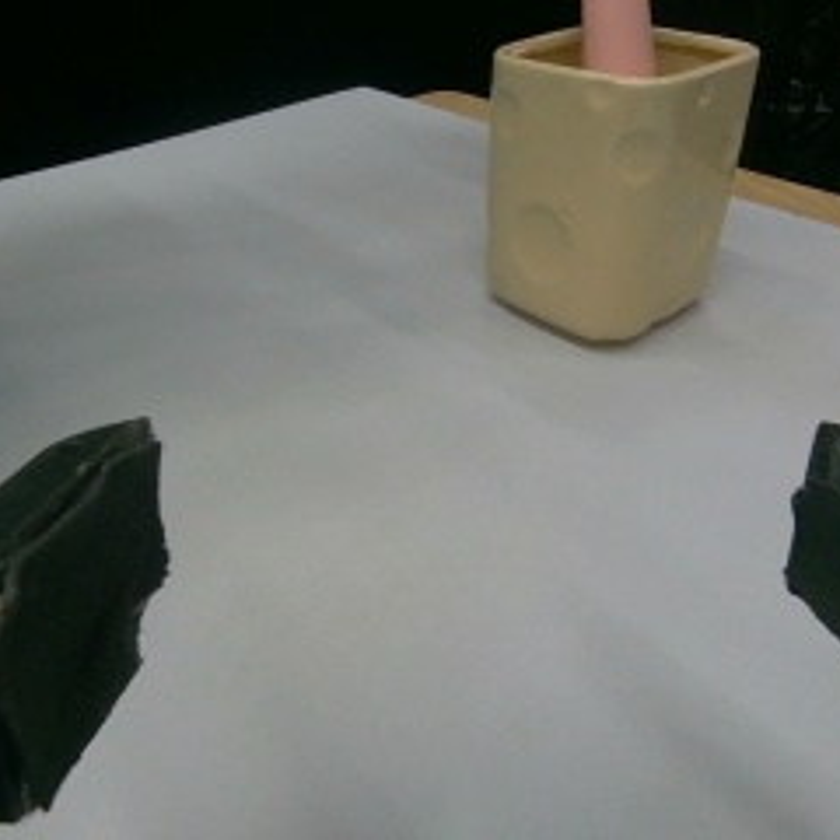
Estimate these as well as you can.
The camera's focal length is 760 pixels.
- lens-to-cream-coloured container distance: 26.7 cm
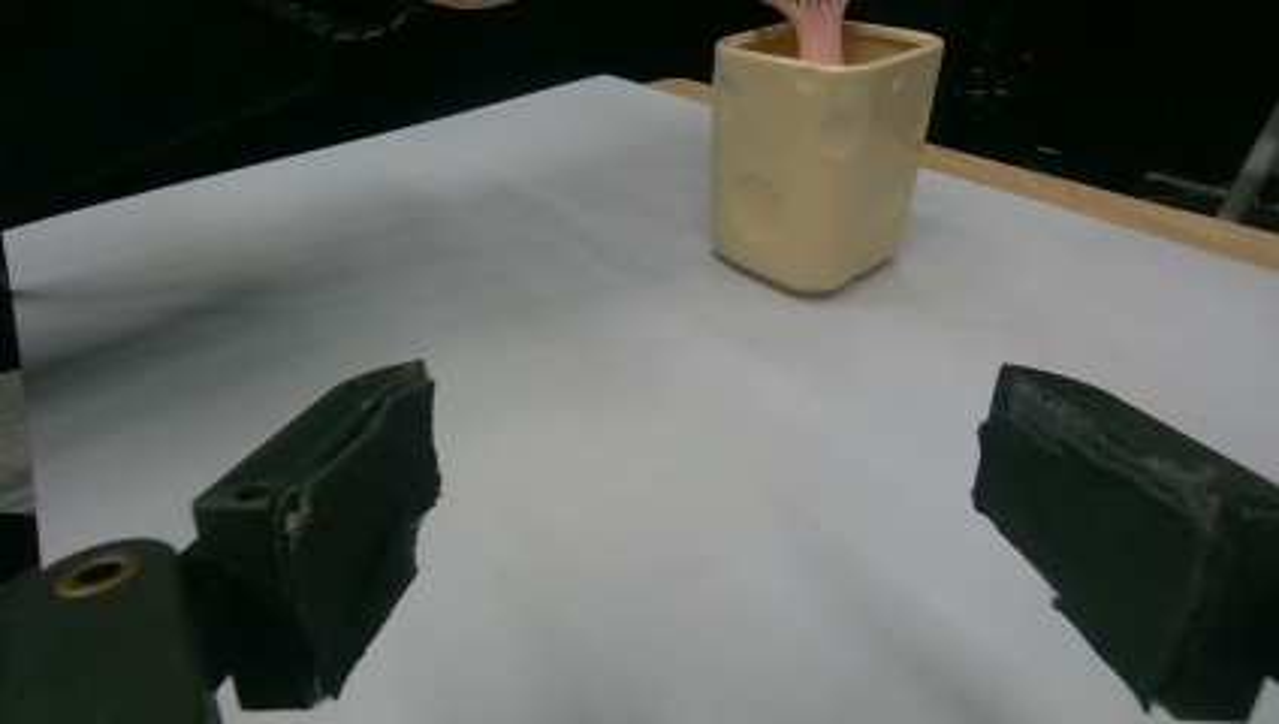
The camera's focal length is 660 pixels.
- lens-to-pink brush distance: 29.5 cm
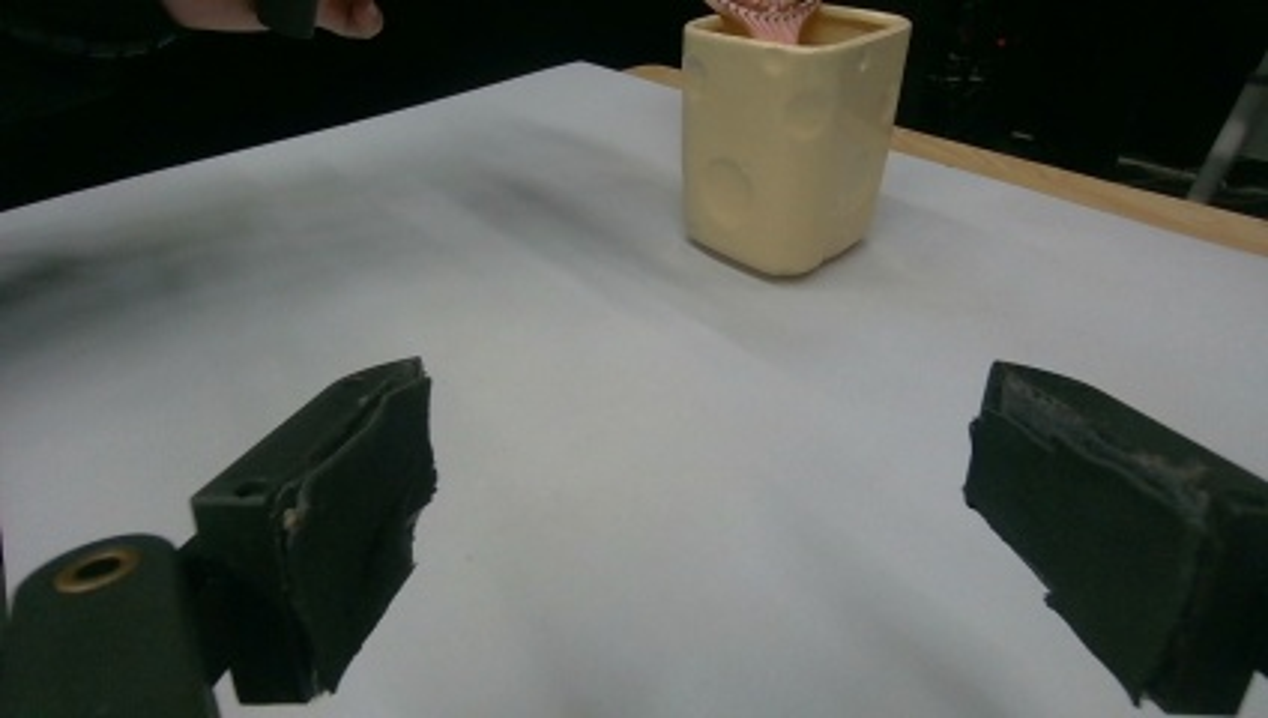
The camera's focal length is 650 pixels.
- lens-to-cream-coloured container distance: 26.5 cm
